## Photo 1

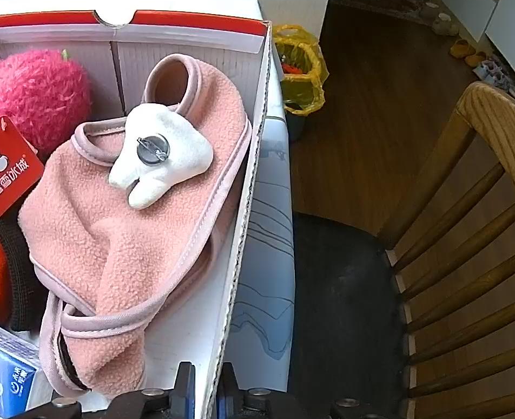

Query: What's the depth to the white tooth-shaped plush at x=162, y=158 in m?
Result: 0.210 m
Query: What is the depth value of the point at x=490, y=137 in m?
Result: 0.424 m
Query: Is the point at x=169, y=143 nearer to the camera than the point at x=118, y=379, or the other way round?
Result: the point at x=118, y=379
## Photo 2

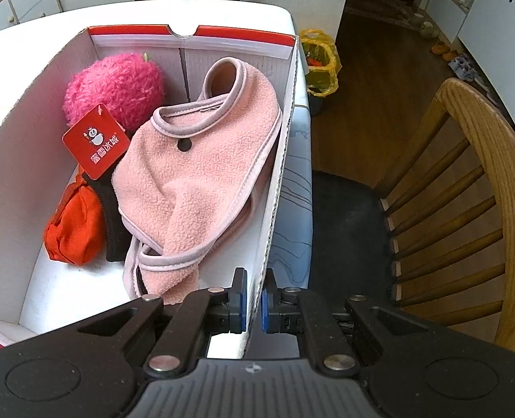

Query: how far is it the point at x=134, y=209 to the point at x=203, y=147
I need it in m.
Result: 0.070 m
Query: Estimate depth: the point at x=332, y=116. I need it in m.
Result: 1.325 m
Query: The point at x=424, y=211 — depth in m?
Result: 0.477 m
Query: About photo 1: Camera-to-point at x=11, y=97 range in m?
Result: 0.198 m
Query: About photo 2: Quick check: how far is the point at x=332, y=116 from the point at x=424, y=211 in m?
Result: 0.957 m
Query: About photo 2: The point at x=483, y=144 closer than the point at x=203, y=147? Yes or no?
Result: no
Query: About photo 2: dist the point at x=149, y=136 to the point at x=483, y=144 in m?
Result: 0.428 m
